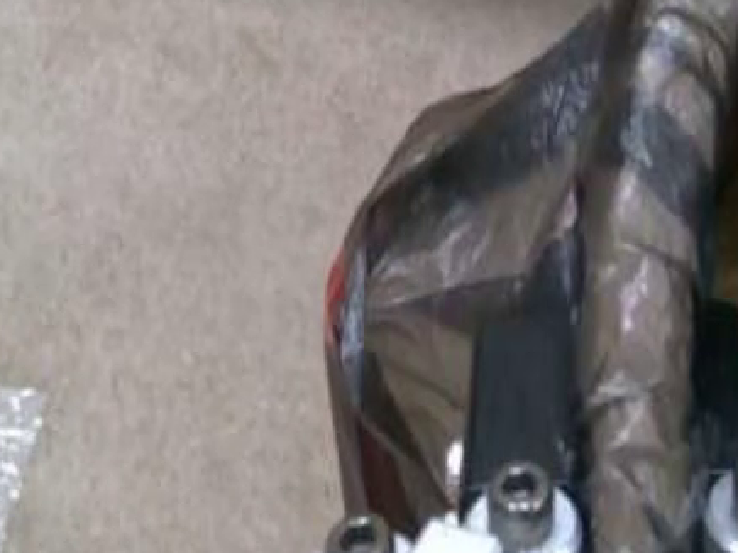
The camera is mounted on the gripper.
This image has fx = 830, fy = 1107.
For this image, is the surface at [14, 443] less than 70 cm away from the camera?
yes
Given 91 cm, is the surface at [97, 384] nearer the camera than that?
yes
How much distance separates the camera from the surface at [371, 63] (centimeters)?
approximately 58.7 cm
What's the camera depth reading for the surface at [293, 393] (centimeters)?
approximately 49.4 cm
